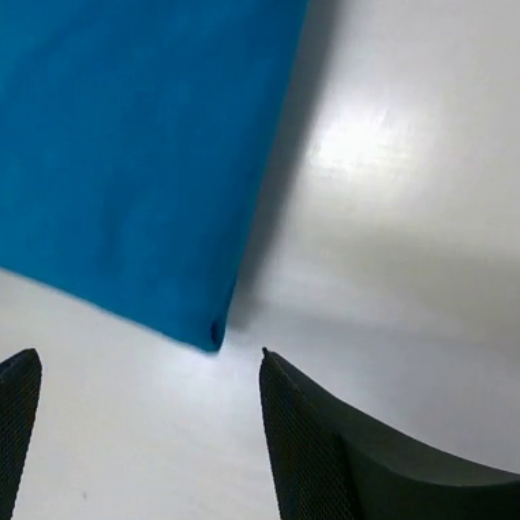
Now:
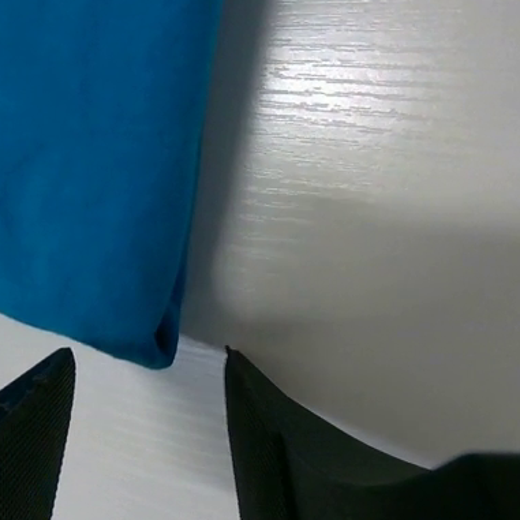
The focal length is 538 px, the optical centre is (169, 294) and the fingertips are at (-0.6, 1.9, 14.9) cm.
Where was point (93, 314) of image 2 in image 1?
[165, 309]
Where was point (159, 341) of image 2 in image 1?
[212, 332]
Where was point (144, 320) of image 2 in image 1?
[206, 312]
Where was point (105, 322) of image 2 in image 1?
[174, 315]
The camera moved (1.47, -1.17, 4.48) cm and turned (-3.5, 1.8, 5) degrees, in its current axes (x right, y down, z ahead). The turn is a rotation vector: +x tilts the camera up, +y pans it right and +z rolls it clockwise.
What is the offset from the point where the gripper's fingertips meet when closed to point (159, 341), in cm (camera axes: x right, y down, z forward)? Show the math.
In image 1: (212, 332)
Lens distortion: small
Without the rotation = (212, 332) rotated by (3.5, -1.8, -5) degrees = (197, 296)
Shift in y = 296 − 341 = -45 px
Pixels from centre = 296 − 294 = 2 px
Depth = (focal length × move down − pixels from centre × move ahead) / shift = (538 × (-1.17) − 2 × 4.48) / (-45) = (-629.46 − 8.96) / (-45) = -638.42 / (-45) = 14.2 cm
Right of the camera = (x − centre x) × depth / focal length = (159 − 169) × 14.2 / 538 = -0.3 cm
Down from the camera = (y − centre y) × depth / focal length = (341 − 294) × 14.2 / 538 = 1.2 cm
Offset = (right, down, depth) − fingertips = (-0.3, 1.2, 14.2) − (-0.6, 1.9, 14.9) = (0.3, -0.7, -0.7) cm
Between the fingers? yes
